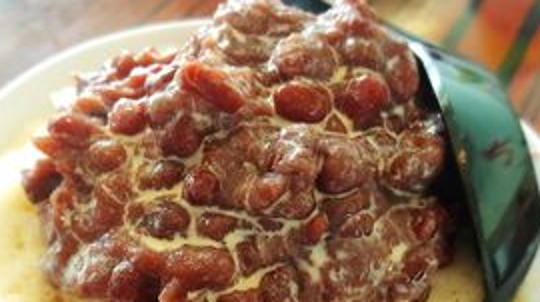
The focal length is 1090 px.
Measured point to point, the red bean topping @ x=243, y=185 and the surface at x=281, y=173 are 0.9 cm apart.
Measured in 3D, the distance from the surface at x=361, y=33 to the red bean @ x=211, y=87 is 3.9 cm.
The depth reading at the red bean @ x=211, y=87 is 21.3 cm.
